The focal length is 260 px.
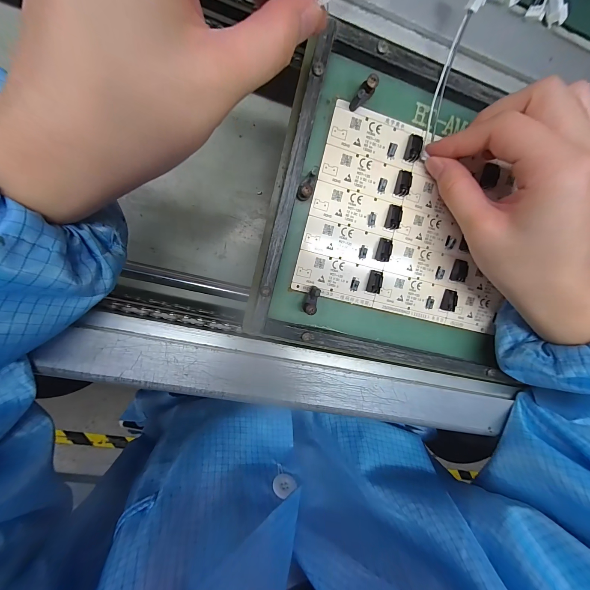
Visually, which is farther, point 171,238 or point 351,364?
point 171,238

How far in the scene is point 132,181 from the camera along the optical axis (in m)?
0.104

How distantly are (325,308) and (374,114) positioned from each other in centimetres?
13.9

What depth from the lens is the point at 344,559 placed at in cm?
16.7

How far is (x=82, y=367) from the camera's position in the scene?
0.548 ft

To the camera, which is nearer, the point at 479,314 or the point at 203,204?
the point at 479,314

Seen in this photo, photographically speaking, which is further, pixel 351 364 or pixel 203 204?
pixel 203 204

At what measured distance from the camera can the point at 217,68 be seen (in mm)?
91

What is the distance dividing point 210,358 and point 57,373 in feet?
0.307

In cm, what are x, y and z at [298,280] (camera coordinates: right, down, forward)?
(0.2, -1.1, 19.1)

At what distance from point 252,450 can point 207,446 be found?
0.132ft

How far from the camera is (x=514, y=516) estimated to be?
185 millimetres

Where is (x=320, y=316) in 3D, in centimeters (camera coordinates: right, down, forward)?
(1.9, 1.6, 19.7)

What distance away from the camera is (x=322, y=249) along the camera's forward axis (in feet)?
0.621

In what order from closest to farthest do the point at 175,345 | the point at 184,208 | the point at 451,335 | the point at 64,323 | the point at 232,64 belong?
the point at 232,64, the point at 64,323, the point at 175,345, the point at 451,335, the point at 184,208

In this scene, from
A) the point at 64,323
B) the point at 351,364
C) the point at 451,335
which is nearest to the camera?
the point at 64,323

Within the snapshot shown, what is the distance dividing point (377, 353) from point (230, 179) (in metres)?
0.221

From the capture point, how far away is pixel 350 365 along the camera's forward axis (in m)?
0.202

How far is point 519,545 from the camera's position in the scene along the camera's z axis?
17.3cm

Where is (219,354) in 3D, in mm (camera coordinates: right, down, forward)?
(-52, 41, 180)

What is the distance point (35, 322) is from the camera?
0.404 ft

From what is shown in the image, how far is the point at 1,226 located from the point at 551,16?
13.15 inches

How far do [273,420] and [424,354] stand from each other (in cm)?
15.6
